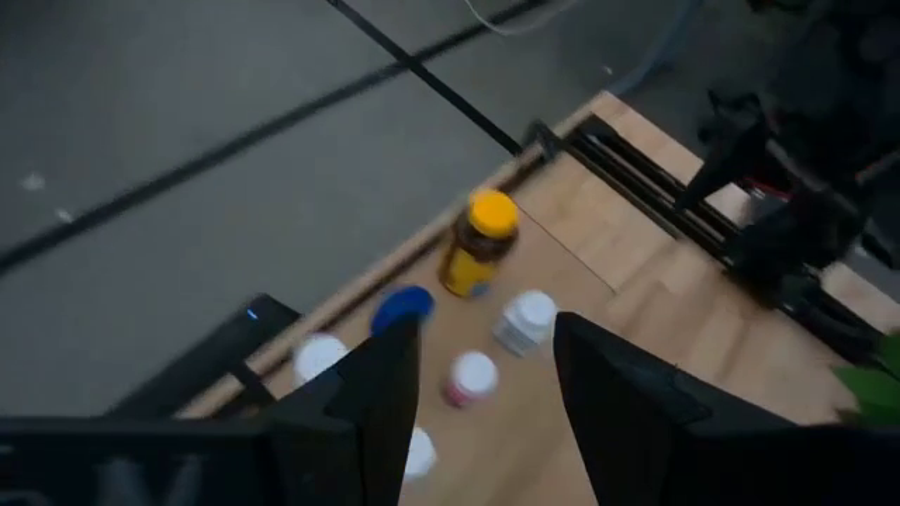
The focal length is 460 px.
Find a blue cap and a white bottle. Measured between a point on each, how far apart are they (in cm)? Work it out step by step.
Blue cap: pixel (408, 301), depth ≈ 43.1 cm
White bottle: pixel (523, 329), depth ≈ 46.9 cm
Difference across the image ≈ 11.9 cm
Depth difference = 46.9 - 43.1 = 3.8 cm
Distance = √(difference across the image² + depth difference²) = √(11.9² + 3.8²) = 12.5 cm
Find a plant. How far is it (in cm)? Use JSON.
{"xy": [873, 381], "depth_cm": 24.1}
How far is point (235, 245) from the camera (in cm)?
146.9
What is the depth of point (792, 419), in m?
0.609
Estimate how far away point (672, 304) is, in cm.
66.6
